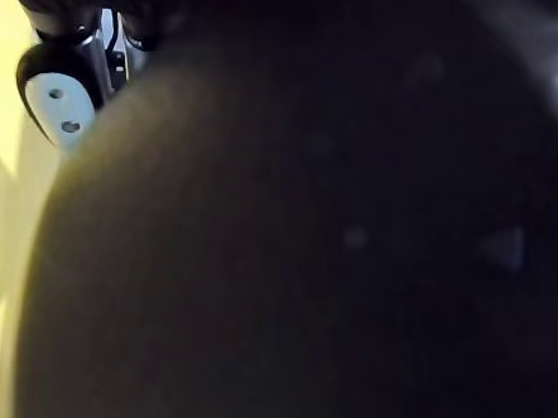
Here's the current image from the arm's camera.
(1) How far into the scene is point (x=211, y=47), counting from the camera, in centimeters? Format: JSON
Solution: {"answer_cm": 6.0}
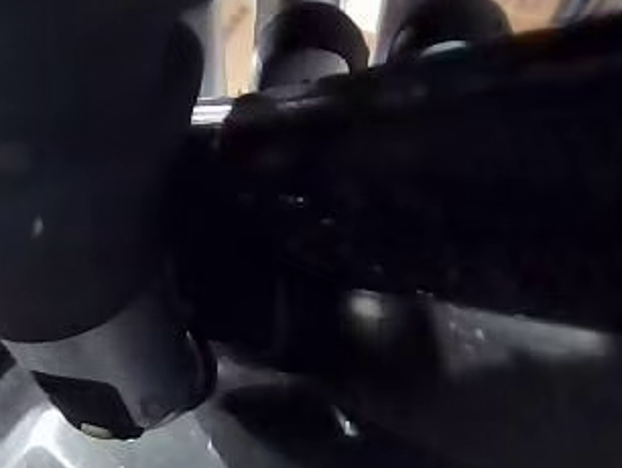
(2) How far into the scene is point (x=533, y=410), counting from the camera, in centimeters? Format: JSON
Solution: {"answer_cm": 10.0}
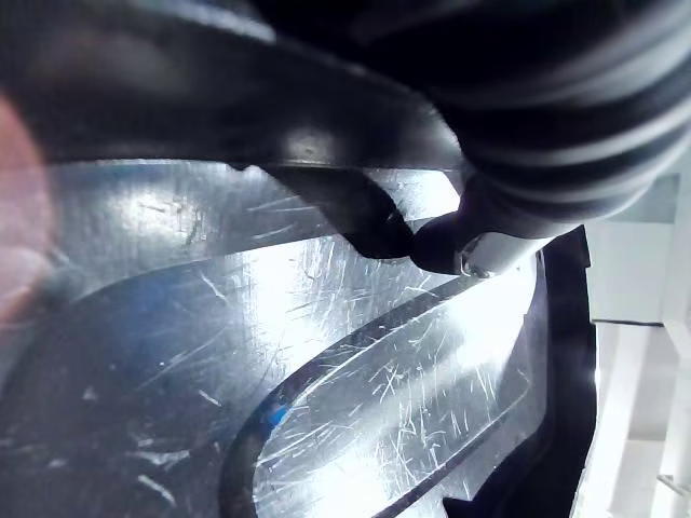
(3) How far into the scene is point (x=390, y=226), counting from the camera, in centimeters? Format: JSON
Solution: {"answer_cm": 10.5}
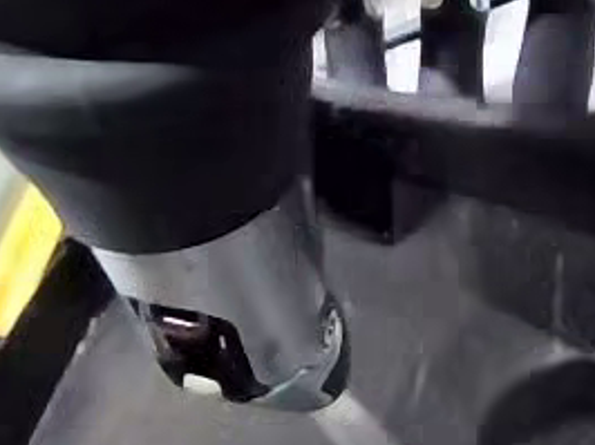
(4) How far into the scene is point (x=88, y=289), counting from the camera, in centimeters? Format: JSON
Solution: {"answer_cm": 29.8}
